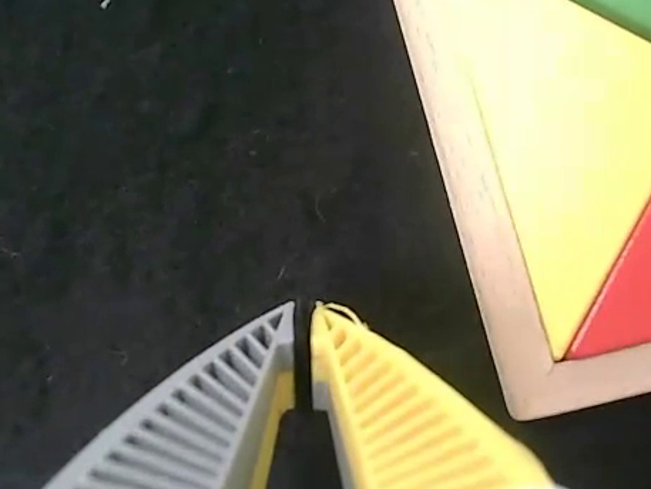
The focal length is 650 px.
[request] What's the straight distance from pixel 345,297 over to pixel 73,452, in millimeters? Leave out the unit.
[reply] 66
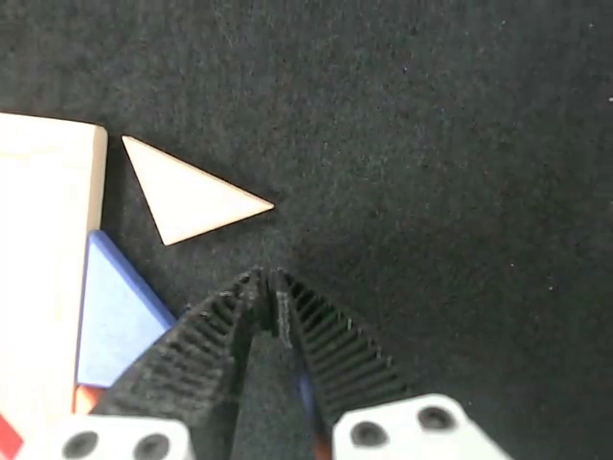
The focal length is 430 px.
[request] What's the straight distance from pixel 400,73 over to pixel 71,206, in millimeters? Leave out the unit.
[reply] 110
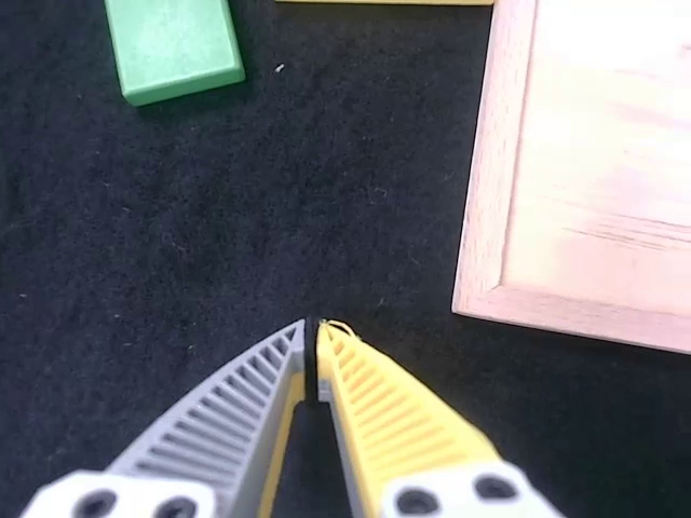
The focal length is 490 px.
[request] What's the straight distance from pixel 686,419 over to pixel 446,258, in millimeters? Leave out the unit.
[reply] 77
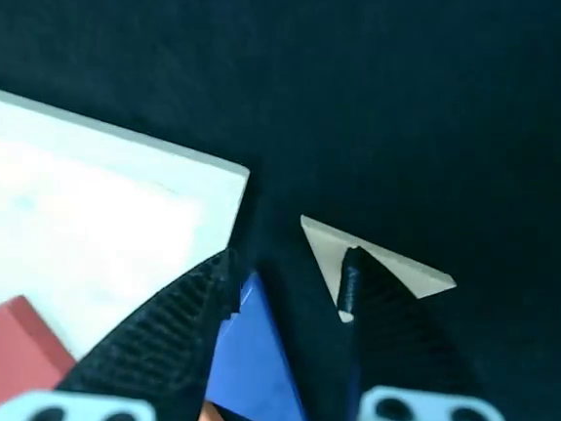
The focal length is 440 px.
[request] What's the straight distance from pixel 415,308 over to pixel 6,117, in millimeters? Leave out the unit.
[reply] 122
